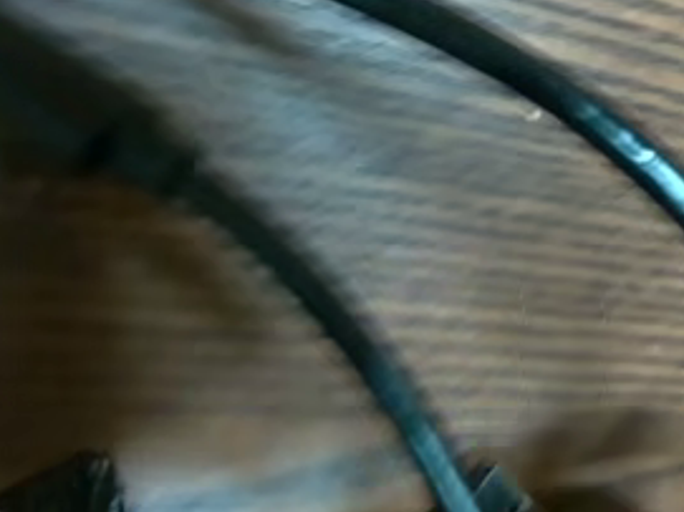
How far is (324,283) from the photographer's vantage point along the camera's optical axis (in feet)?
0.364

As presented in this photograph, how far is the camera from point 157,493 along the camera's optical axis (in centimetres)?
11.1

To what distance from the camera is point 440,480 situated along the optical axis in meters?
0.119

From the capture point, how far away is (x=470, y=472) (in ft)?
0.394

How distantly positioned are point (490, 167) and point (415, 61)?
0.018 meters

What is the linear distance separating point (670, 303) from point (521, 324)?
0.026 metres

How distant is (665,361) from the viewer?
0.409 ft

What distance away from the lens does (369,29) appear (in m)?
0.106

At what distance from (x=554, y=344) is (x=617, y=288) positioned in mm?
13

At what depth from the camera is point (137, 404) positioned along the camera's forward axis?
0.356ft

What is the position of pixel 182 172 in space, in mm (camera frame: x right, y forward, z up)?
(-19, 105, 10)

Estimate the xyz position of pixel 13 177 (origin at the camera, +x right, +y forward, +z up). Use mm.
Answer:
(-36, 101, 9)

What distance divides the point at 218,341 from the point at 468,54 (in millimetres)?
50

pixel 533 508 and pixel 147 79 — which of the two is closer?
pixel 147 79

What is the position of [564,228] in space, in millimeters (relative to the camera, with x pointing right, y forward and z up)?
(32, 117, 4)

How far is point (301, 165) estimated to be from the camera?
108 millimetres

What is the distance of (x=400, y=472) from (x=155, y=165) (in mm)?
53

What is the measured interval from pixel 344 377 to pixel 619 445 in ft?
0.153

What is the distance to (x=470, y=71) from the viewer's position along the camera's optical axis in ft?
0.361
